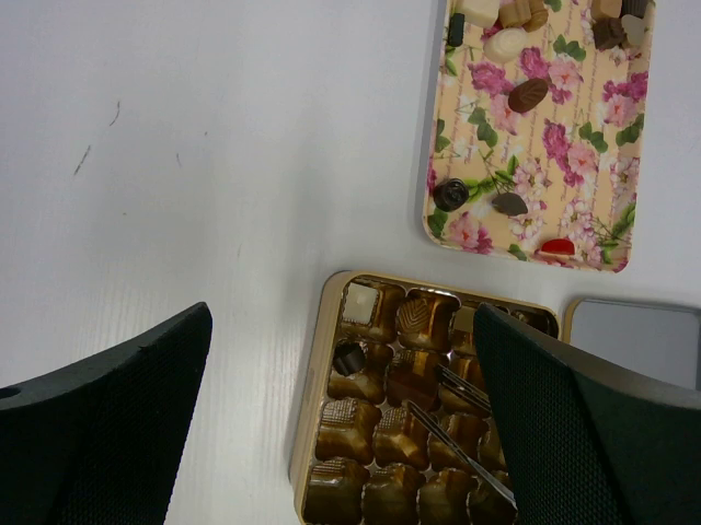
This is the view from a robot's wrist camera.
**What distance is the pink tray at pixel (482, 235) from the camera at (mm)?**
approx. 375 mm

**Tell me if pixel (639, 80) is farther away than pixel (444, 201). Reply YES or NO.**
YES

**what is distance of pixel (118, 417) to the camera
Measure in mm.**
approx. 89 mm

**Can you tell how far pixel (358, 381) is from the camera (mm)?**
approx. 325 mm

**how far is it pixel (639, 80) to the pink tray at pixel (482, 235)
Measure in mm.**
approx. 225 mm

